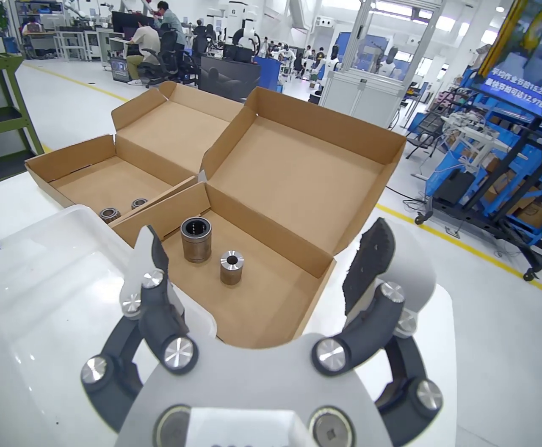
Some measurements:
Is the gap between the camera and point <167, 119> smaller than 1 metre?
[A] Yes
[B] No
Answer: [A]
Is the gap between the camera and point <475, 328> smaller than 2.5 metres?
[A] Yes
[B] No
Answer: [A]
Is the gap between the camera and point <366, 47> smaller than 1 metre?
[A] No
[B] Yes
Answer: [A]
Is the gap between the camera and point <459, 329> smaller than 0.45 metres?
[A] No
[B] Yes
Answer: [A]
Is the gap between the camera and point <238, 11> smaller than 1 metre?
[A] Yes
[B] No
Answer: [B]
